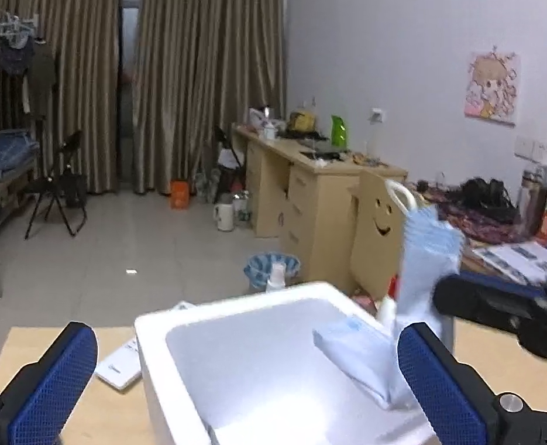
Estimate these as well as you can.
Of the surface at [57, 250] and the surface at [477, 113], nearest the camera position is the surface at [477, 113].
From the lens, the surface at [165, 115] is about three hundred twenty-two centimetres away.
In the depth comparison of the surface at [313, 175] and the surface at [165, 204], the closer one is the surface at [313, 175].
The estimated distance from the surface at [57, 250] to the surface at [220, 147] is one hundred sixty centimetres.
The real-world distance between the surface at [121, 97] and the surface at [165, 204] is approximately one hundred twenty-one centimetres.
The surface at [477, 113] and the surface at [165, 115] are two hundred seventy-three centimetres apart.
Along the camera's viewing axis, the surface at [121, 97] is three hundred twenty-three centimetres out.
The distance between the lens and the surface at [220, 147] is three hundred five centimetres.
